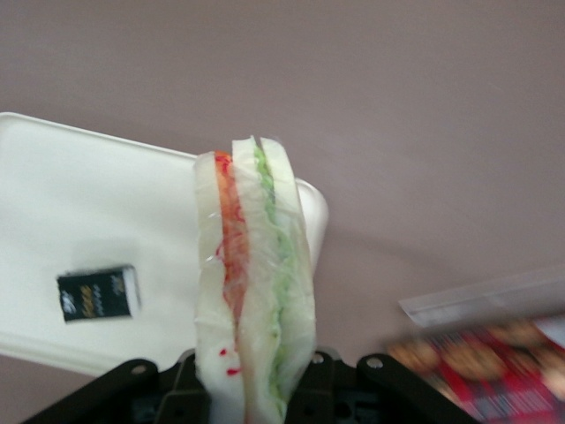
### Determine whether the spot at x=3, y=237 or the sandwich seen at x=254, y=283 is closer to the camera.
The sandwich seen at x=254, y=283 is the nearer one.

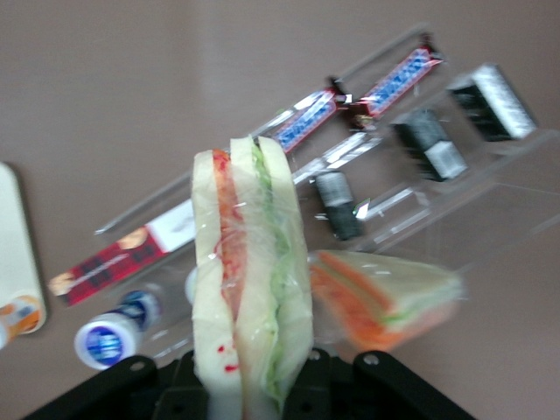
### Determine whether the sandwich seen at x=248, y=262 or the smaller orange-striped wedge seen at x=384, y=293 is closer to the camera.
The sandwich is the nearer one.

